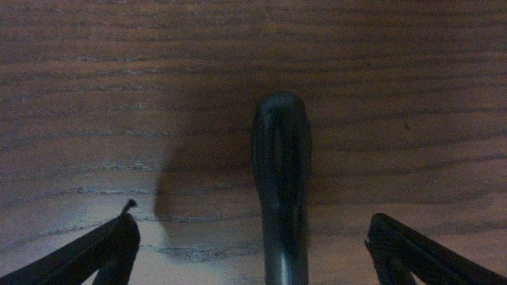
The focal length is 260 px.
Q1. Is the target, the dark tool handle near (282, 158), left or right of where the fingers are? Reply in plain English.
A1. With respect to the fingers, the dark tool handle near (282, 158) is located on the right.

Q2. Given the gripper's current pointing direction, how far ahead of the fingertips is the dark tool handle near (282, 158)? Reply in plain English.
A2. Measured along the approach axis, the fingertips are short of the dark tool handle near (282, 158) by 0.010 metres.

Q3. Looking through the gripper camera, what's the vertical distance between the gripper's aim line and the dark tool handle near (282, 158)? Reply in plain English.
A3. In the end effector frame, the vertical misalignment between the approach axis and the dark tool handle near (282, 158) is 0.027 metres up.

